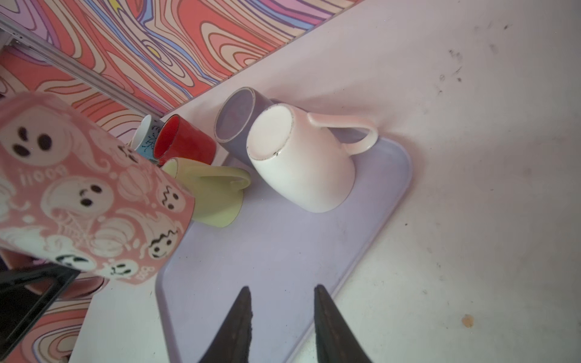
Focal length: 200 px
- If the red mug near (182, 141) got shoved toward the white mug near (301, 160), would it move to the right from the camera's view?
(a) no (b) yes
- (b) yes
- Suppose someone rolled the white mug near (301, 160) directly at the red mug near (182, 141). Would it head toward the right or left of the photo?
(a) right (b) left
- (b) left
